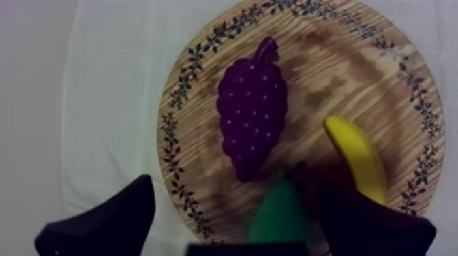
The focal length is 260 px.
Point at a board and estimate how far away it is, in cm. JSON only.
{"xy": [328, 74], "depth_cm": 25.4}
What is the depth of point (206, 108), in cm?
30.4
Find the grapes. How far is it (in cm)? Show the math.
Pixel: (251, 116)
Edges: (219, 114), (287, 105)
Apparent size = sqrt((287 - 219)^2 + (114 - 105)^2) = 69 px
Actual size: about 6.5 cm
Depth = focal length * actual size / apparent size = 260 * 6.5 / 69 = 24.5 cm
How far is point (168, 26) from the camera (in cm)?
32.7
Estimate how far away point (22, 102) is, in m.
0.347
